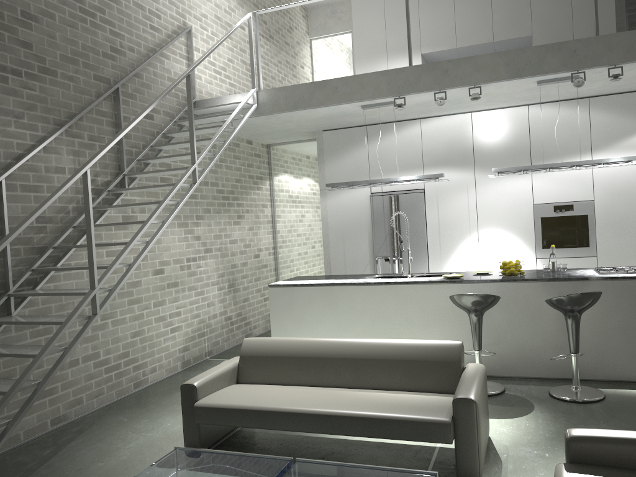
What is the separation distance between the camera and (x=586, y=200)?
683 centimetres

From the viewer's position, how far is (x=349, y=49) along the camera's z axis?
10.9 meters

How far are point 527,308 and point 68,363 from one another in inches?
170

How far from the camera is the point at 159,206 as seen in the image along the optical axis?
4.83m

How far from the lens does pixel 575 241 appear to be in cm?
689

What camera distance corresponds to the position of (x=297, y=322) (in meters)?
6.20

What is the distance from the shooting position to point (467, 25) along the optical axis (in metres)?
9.26

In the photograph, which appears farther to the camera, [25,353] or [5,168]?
[5,168]

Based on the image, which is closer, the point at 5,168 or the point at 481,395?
the point at 481,395

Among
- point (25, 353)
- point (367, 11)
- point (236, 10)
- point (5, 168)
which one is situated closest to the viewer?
point (25, 353)

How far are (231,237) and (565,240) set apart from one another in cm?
442

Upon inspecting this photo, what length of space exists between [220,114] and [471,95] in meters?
2.79

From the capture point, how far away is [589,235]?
22.4ft

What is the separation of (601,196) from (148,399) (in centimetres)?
574

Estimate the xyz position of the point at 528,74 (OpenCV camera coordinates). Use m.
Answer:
(2.15, -1.67, 5.62)

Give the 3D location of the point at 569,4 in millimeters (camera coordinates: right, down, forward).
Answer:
(3984, -3709, 8713)

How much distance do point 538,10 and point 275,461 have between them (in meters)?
8.44

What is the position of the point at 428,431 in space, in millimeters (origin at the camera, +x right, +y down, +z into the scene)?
(667, 1164, 3313)

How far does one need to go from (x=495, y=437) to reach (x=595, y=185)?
13.4 ft

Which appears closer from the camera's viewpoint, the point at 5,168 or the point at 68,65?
the point at 5,168

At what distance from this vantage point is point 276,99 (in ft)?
21.7

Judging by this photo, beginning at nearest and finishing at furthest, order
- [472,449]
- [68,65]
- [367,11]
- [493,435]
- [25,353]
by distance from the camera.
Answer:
[472,449], [25,353], [493,435], [68,65], [367,11]

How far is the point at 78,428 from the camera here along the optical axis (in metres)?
4.73
